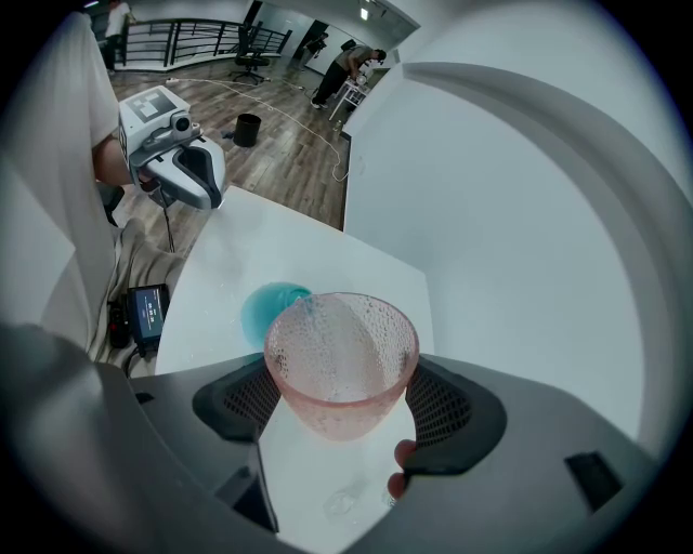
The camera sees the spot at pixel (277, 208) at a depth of 0.310 metres.
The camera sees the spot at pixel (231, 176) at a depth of 1.021 metres.
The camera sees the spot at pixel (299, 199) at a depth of 1.302 metres.
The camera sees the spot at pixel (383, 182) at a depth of 1.093 metres.
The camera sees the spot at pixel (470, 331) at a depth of 0.409 metres.
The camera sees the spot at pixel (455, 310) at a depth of 0.472 metres.
